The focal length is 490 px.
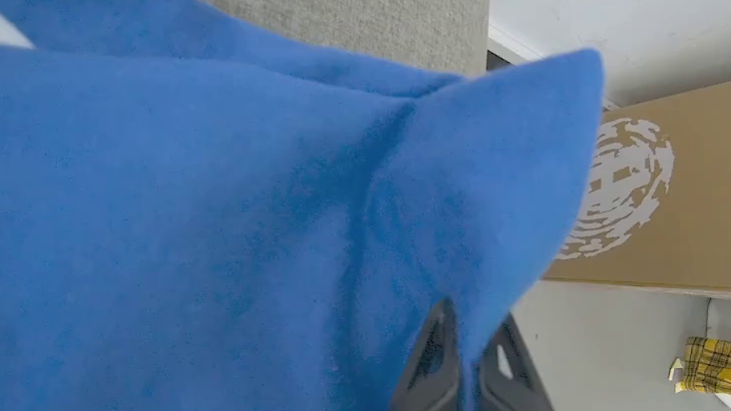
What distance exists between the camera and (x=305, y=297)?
0.13 m

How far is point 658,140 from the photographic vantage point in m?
0.57

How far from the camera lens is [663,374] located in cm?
86.7

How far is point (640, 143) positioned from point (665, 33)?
13.5 cm

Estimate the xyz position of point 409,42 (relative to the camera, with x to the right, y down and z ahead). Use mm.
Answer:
(17, -62, 193)

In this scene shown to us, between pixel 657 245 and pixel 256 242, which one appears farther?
pixel 657 245

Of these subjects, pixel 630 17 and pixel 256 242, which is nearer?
pixel 256 242

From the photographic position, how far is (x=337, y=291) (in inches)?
5.30

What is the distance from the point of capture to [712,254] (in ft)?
1.60

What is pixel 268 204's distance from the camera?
0.445ft

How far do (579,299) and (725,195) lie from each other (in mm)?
336

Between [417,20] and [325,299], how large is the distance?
0.12 meters

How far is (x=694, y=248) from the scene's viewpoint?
1.658 ft

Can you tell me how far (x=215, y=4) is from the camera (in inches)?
5.86

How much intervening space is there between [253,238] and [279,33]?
0.07 metres

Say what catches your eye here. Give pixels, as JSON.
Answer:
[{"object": "garment", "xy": [115, 272]}]

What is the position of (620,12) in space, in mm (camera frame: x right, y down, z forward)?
(281, -217, 519)
